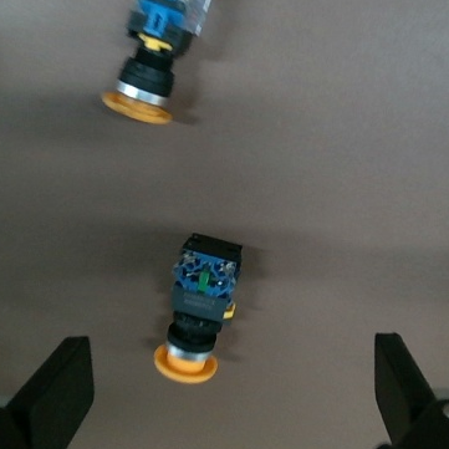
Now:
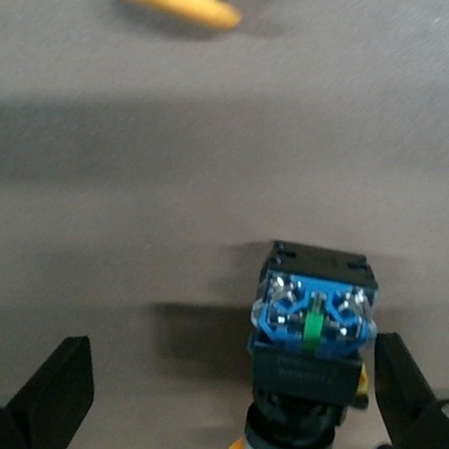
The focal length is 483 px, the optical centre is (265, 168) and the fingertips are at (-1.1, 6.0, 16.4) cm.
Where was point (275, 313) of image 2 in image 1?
[185, 271]
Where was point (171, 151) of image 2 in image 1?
[135, 178]
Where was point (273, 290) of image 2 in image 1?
[184, 259]
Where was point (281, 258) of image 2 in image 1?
[192, 242]
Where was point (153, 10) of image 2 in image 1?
[125, 117]
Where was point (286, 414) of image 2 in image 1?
[187, 325]
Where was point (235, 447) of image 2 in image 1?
[161, 346]
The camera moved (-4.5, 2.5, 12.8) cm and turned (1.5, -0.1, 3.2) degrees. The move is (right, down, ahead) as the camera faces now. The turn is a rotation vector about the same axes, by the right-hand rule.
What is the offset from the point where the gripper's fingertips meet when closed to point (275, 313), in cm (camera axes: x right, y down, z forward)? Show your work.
Match in image 1: (185, 271)
Lens distortion: small
Corrected for the turn = (185, 271) rotated by (-1.5, 0.1, -3.2) degrees = (192, 289)
Parallax in x = 192 - 275 = -83 px
Pixels from centre = 192 - 265 = -73 px
Depth = (focal length * move right - pixels from centre * move ahead) / parallax = (483 * (-4.5) - (-73) * 12.8) / (-83) = (-2173.5 - (-934.4)) / (-83) = -1239.1 / (-83) = 14.9 cm
Right of the camera = (x - centre x) * depth / focal length = (275 - 265) * 14.9 / 483 = 0.3 cm
Down from the camera = (y - centre y) * depth / focal length = (313 - 168) * 14.9 / 483 = 4.5 cm
From the fingertips = (right, down, depth) - fingertips = (0.3, 4.5, 14.9) - (-1.1, 6.0, 16.4) = (1.4, -1.5, -1.5) cm
If I closed now, would that point be between the fingertips? maybe
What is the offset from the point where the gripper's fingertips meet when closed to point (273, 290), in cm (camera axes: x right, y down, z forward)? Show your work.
Match in image 1: (184, 259)
Lens distortion: small
Corrected for the turn = (184, 259) rotated by (-1.5, 0.1, -3.2) degrees = (190, 277)
Parallax in x = 190 - 273 = -83 px
Pixels from centre = 190 - 265 = -75 px
Depth = (focal length * move right - pixels from centre * move ahead) / parallax = (483 * (-4.5) - (-75) * 12.8) / (-83) = (-2173.5 - (-960)) / (-83) = -1213.5 / (-83) = 14.6 cm
Right of the camera = (x - centre x) * depth / focal length = (273 - 265) * 14.6 / 483 = 0.2 cm
Down from the camera = (y - centre y) * depth / focal length = (290 - 168) * 14.6 / 483 = 3.7 cm
From the fingertips = (right, down, depth) - fingertips = (0.2, 3.7, 14.6) - (-1.1, 6.0, 16.4) = (1.3, -2.3, -1.8) cm
If I closed now, would that point be between the fingertips? no
